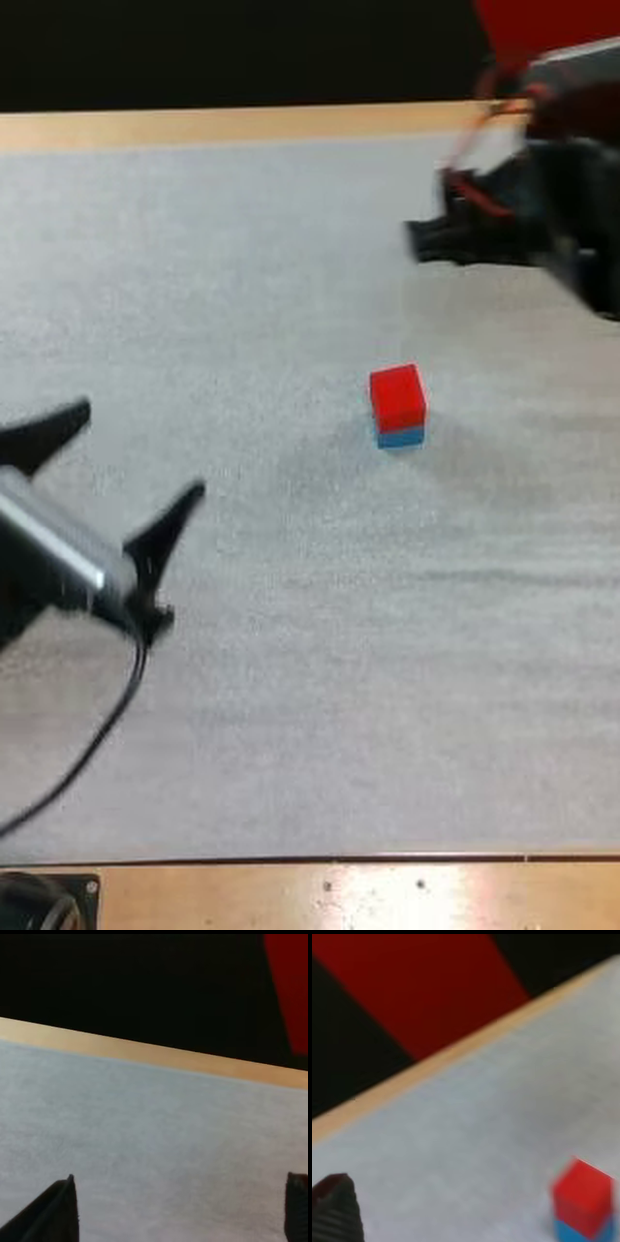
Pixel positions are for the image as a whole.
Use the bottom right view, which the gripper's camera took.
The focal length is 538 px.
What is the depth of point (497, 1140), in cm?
60.8
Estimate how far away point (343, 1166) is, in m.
0.609
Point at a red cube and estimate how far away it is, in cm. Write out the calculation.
Position in the image: (583, 1193)
Edges: (567, 1225), (602, 1172)
Apparent span = sqrt((602 - 567)^2 + (1225 - 1172)^2) = 64 px
True span ≈ 5.4 cm
Depth = focal length * true span / apparent span = 538 * 5.4 / 64 = 45.4 cm
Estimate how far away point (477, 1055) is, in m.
0.743
